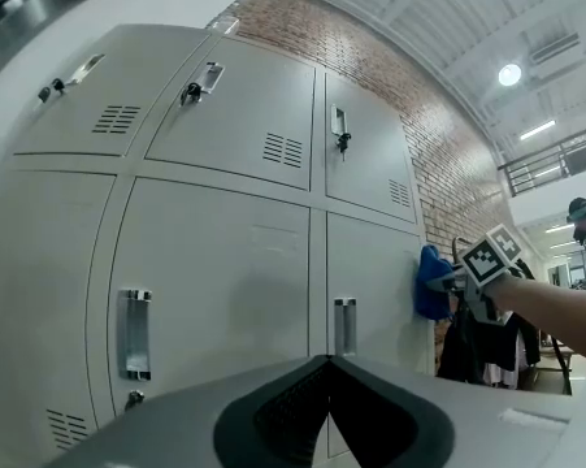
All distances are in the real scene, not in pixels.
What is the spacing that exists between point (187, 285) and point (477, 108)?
642.5 centimetres

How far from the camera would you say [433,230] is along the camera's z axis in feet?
4.878

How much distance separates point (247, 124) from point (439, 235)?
6.082 ft

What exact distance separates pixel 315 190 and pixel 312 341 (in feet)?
0.805

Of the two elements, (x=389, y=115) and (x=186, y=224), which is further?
(x=389, y=115)

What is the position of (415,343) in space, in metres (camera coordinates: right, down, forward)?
(0.244, 0.221, 0.309)

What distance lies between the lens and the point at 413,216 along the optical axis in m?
0.432

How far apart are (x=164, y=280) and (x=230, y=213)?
120 millimetres

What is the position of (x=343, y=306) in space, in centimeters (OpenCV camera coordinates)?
(7.8, 11.3, 28.6)

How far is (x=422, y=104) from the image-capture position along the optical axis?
2586 millimetres

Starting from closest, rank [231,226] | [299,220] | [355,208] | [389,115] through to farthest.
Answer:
[231,226] → [299,220] → [355,208] → [389,115]

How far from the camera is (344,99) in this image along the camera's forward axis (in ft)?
1.603

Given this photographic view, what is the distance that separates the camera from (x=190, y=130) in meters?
0.296

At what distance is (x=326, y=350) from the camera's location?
25.2 cm

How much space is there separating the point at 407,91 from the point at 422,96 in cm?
60.8

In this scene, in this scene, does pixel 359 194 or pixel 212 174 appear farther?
pixel 359 194

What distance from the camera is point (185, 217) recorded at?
252mm

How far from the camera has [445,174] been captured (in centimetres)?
197.7

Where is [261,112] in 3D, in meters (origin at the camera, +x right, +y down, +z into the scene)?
(-0.065, -0.234, 0.361)

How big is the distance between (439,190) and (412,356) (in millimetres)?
2143

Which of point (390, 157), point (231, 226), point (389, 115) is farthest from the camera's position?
point (389, 115)

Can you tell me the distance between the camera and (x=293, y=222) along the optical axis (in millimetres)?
305

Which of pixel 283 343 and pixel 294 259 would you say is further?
pixel 294 259
